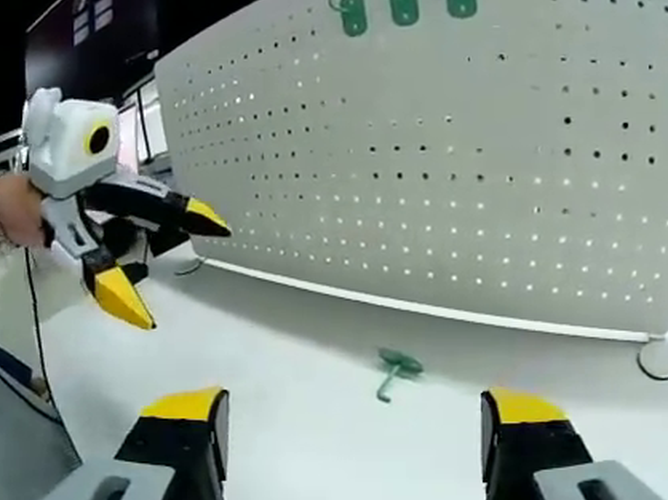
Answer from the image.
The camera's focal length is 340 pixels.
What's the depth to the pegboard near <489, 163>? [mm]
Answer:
259 millimeters.
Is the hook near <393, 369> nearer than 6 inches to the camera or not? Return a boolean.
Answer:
false
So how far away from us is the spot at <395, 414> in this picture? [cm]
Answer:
Looks like 24 centimeters.
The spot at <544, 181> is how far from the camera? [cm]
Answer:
Its depth is about 24 centimeters.
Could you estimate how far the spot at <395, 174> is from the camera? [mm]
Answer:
Its depth is about 314 millimeters.
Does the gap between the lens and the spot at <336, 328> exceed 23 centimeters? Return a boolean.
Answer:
true
